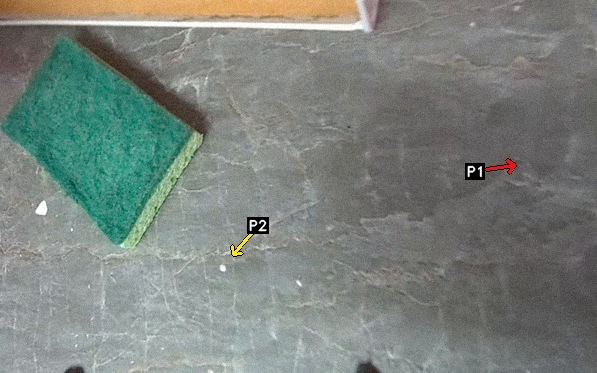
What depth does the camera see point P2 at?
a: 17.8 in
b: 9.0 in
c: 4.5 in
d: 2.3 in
b
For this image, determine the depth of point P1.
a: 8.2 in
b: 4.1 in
a
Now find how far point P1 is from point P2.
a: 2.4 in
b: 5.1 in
b
